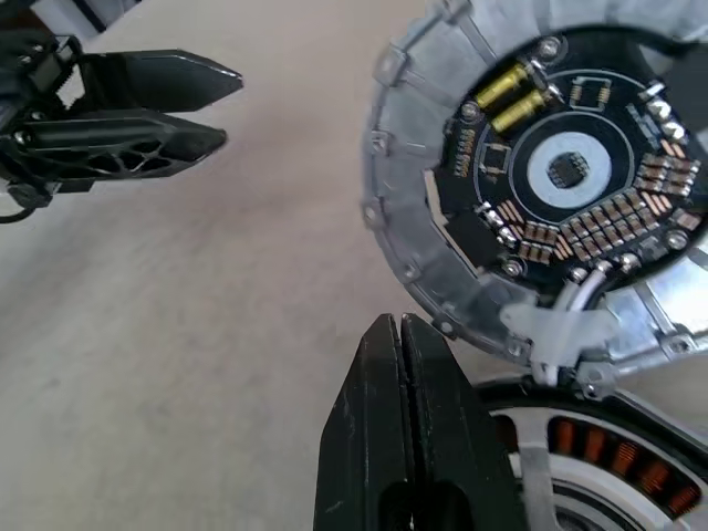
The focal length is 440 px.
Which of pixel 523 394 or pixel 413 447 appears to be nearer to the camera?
pixel 413 447

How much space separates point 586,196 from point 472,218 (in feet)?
0.072

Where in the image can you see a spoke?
(530, 477)

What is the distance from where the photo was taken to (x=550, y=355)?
0.088m

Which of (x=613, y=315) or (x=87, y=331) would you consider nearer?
(x=613, y=315)

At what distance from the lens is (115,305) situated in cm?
22.7

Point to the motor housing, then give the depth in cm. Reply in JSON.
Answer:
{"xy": [643, 332], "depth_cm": 8.2}

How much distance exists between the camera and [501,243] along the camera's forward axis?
9.1cm

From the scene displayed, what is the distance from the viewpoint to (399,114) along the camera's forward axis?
0.291 feet

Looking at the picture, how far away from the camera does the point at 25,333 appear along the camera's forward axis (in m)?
0.244

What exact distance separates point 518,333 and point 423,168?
0.040 m

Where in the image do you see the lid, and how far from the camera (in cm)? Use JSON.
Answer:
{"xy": [412, 166], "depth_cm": 9.1}

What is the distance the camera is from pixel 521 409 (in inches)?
3.67

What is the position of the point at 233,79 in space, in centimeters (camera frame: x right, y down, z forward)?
(-5.3, -8.3, 19.8)

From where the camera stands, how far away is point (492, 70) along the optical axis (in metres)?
0.085

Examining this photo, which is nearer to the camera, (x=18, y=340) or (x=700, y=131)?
(x=700, y=131)

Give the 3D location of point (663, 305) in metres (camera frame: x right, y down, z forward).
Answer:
(0.059, 0.009, 0.080)

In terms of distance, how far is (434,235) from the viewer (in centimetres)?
9.5

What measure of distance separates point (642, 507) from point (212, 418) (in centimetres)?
13.6

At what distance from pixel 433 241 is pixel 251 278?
12.3 cm
